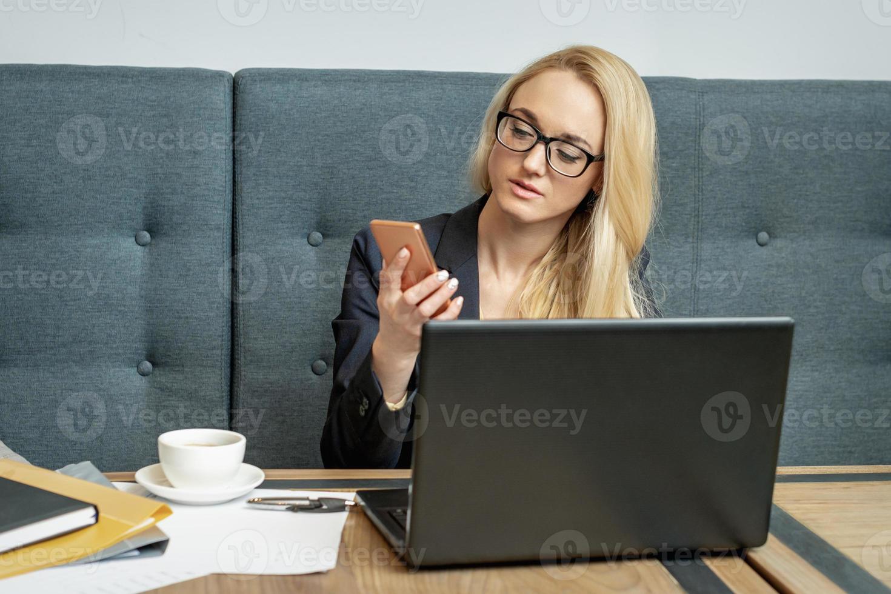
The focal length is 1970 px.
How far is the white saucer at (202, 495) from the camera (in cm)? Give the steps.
Edges: (135, 481), (264, 479)
Actual span ≈ 15.1 cm
Span in pixels = √((264 - 135)² + (481 - 479)²) = 129 px
Depth = focal length · actual span / span in pixels = 1970 · 15.1 / 129 = 230.6 cm
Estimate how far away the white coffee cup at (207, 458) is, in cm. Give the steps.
Edges: (158, 453), (245, 453)
Actual span ≈ 10.2 cm
Span in pixels = 245 - 158 = 87 px
Depth = focal length · actual span / span in pixels = 1970 · 10.2 / 87 = 231.0 cm
